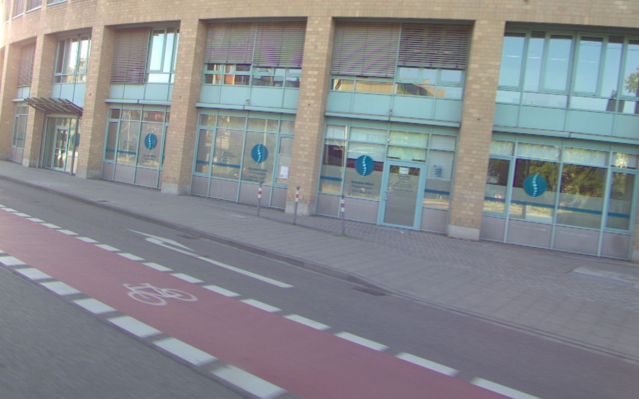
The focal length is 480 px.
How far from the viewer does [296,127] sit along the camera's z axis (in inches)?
661

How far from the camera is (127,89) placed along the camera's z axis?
68.1 feet

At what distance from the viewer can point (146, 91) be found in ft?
66.2

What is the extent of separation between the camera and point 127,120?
833 inches

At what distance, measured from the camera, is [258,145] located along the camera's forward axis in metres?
18.1

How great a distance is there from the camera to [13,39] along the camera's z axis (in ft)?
86.0

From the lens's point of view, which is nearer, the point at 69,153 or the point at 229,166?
the point at 229,166

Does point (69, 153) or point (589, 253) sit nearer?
point (589, 253)

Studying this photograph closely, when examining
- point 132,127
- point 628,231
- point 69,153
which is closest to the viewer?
point 628,231

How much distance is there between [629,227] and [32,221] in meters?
16.8

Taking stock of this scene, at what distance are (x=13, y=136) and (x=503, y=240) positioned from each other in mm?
27573

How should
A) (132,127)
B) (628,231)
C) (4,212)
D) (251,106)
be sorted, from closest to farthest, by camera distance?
1. (4,212)
2. (628,231)
3. (251,106)
4. (132,127)

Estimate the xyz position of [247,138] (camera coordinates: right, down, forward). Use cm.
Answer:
(-282, -230, 1834)

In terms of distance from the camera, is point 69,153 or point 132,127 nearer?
point 132,127

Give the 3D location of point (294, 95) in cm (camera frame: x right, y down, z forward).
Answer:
(-96, -374, 1764)

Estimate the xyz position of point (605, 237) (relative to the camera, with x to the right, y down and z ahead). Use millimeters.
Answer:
(8884, 1118, 15989)

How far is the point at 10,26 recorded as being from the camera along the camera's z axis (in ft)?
88.0

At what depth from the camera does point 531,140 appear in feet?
52.7

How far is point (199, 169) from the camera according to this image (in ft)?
62.8

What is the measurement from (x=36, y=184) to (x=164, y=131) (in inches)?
212

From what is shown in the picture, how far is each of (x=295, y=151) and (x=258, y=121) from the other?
2842 millimetres

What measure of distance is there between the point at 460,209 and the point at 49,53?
21.7 metres

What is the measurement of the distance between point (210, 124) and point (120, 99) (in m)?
5.01
